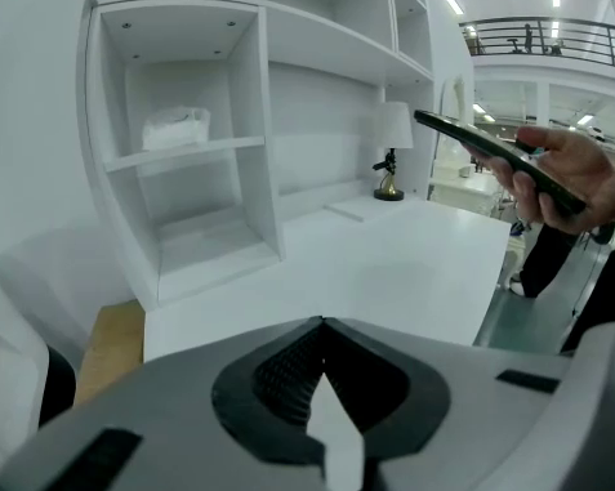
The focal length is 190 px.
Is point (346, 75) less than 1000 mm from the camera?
Yes
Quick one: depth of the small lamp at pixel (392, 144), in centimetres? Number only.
66.0
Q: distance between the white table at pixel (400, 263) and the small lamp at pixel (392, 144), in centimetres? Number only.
51.9
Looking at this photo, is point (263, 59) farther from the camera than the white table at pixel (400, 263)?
No
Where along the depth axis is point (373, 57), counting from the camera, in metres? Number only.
0.413
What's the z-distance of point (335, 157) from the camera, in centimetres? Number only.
75.7
